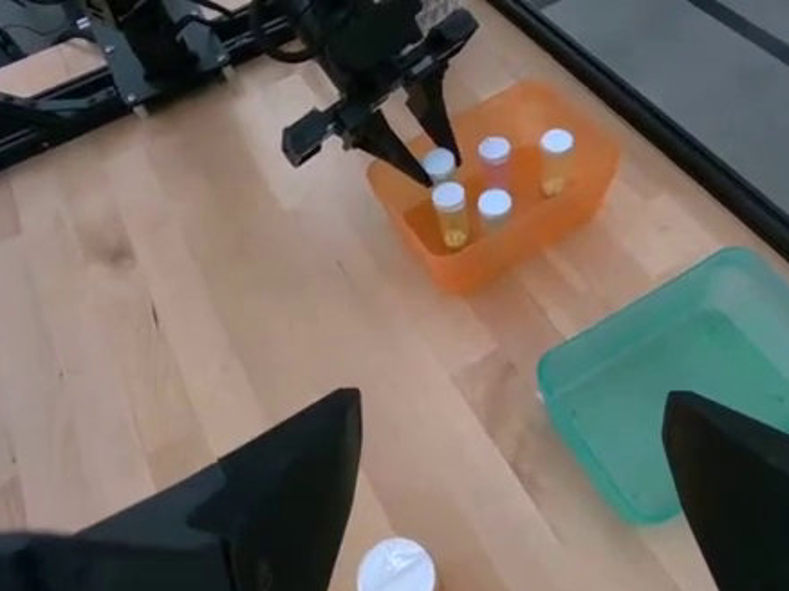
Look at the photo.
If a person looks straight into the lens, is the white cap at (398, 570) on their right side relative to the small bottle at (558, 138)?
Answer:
Yes
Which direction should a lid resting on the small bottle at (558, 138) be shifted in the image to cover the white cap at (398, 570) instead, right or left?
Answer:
Left
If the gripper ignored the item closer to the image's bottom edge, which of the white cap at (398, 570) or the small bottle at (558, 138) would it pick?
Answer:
The small bottle
